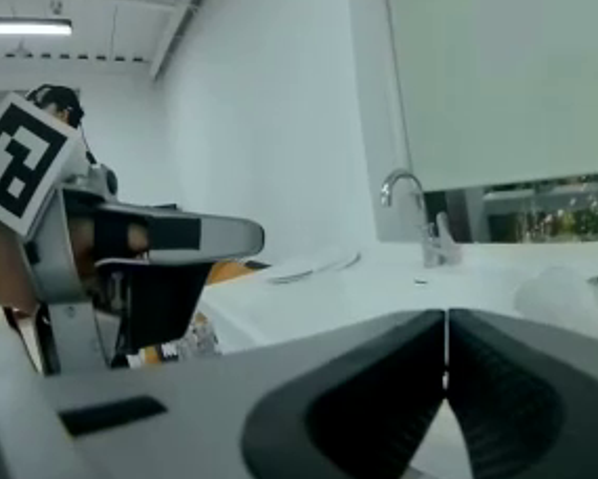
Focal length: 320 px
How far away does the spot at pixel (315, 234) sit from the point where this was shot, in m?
1.317 m from the camera.

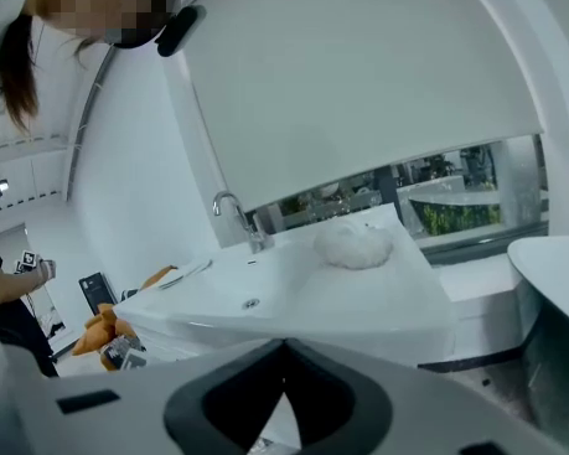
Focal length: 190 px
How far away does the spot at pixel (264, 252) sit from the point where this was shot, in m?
0.694 m from the camera.

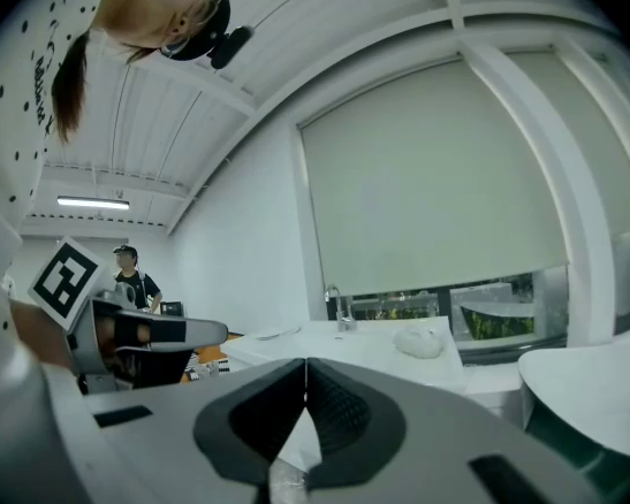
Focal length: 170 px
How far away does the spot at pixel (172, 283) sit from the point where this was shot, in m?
3.115 m from the camera.

